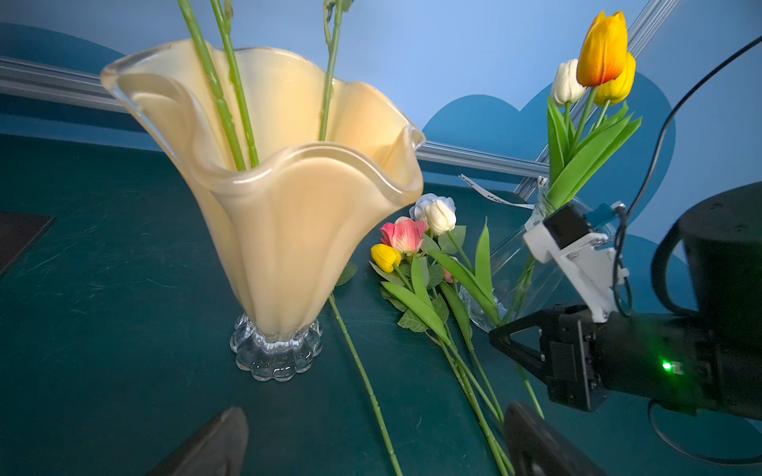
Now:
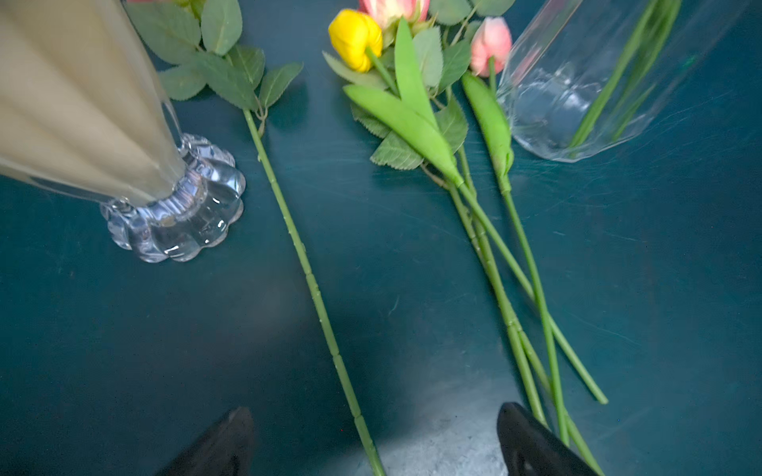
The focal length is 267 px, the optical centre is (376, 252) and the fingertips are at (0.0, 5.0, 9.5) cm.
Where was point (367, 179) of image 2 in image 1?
[393, 335]
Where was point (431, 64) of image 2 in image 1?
[424, 275]
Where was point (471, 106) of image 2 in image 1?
[446, 299]
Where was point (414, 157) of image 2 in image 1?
[422, 325]
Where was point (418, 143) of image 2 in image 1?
[425, 318]
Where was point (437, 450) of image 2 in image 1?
out of view
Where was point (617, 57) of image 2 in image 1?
[515, 291]
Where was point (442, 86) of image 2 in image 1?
[429, 286]
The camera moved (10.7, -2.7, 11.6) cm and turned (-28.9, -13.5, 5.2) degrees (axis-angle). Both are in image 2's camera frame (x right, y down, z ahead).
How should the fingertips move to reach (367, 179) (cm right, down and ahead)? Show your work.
Match in image 1: (393, 335)
Lens distortion: small
Without the rotation = (393, 335) rotated by (28.9, 13.5, -5.2) degrees = (460, 192)
Shift in x = 460 - 367 = 93 px
Pixels from centre = 460 - 376 = 84 px
Depth = (focal length × move right - pixels from centre × move ahead) / shift = (267 × 10.7 - 84 × 11.6) / 93 = (2856.9 - 974.4) / 93 = 1882.5 / 93 = 20.2 cm
Right of the camera ≈ -0.7 cm
Down from the camera ≈ -5.2 cm
Offset = (right, down, depth) - fingertips = (-0.7, -5.2, 20.2) - (0.0, 5.0, 9.5) = (-0.7, -10.2, 10.7) cm
Between the fingers? no
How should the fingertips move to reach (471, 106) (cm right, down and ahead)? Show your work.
Match in image 1: (446, 299)
Lens distortion: small
Without the rotation = (446, 299) rotated by (28.9, 13.5, -5.2) degrees = (524, 147)
Shift in x = 524 - 471 = 53 px
Pixels from centre = 524 - 376 = 148 px
Depth = (focal length × move right - pixels from centre × move ahead) / shift = (267 × 10.7 - 148 × 11.6) / 53 = (2856.9 - 1716.8) / 53 = 1140.1 / 53 = 21.5 cm
Right of the camera ≈ 7.7 cm
Down from the camera ≈ -11.1 cm
Offset = (right, down, depth) - fingertips = (7.7, -11.1, 21.5) - (0.0, 5.0, 9.5) = (7.7, -16.1, 12.0) cm
Between the fingers? no
